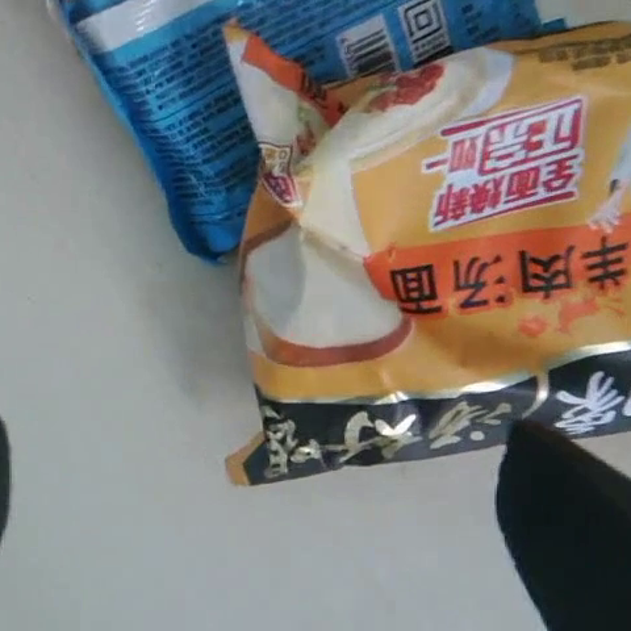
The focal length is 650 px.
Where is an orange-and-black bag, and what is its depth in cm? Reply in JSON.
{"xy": [467, 237], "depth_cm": 18.1}
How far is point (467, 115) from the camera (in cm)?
17.3
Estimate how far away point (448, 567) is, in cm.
22.7
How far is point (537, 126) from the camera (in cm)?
17.5
